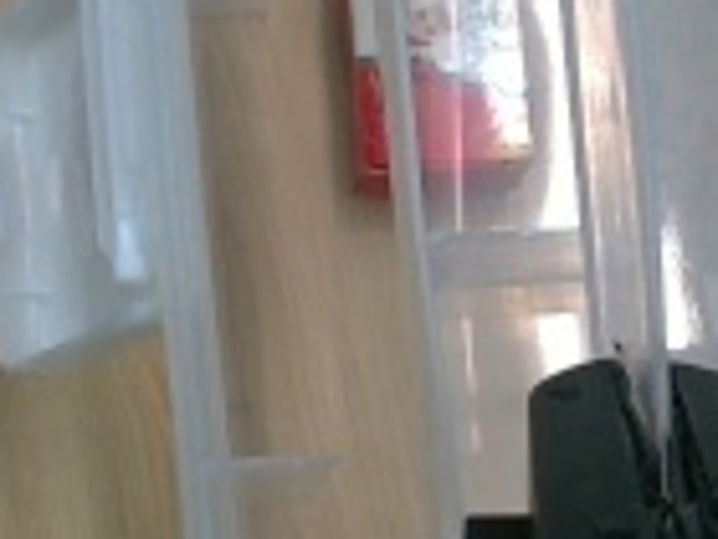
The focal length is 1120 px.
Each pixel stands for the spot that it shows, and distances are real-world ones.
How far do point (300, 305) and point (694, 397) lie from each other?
0.595 feet

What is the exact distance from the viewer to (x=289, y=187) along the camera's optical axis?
0.283m

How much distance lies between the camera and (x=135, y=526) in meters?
0.262

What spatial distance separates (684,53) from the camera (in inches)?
7.31

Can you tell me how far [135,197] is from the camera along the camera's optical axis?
18.9 cm

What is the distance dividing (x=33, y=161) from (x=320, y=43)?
0.092 m

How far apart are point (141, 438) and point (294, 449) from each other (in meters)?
0.035

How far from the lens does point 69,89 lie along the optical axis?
22.0cm

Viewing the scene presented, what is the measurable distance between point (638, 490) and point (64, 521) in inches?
7.91

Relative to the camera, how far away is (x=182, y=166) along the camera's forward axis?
0.614 ft

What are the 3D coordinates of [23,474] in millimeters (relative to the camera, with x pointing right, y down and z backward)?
(-74, 47, -263)

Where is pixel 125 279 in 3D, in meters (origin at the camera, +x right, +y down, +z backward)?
(-0.036, 0.002, -0.187)

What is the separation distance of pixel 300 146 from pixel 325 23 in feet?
0.109

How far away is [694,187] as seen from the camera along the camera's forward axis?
18.2cm

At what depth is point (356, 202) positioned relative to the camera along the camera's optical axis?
28.3cm

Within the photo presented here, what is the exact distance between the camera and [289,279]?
0.911 ft

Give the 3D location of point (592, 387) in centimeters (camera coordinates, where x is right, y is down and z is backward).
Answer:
(2.4, 1.2, -11.2)
